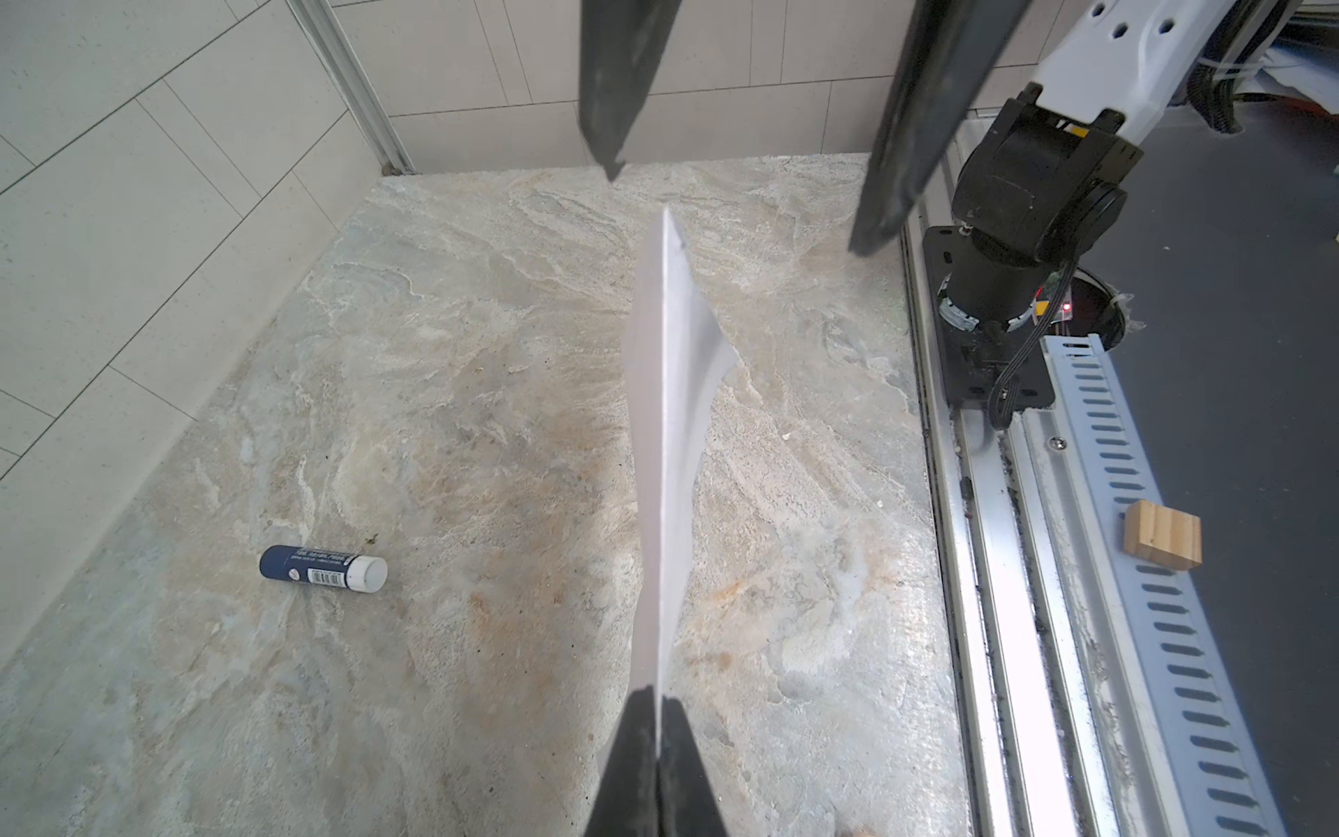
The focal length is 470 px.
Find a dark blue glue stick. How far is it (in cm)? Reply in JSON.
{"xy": [304, 565], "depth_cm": 36.0}
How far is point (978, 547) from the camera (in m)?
0.317
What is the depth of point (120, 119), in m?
0.448
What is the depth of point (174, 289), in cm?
49.9
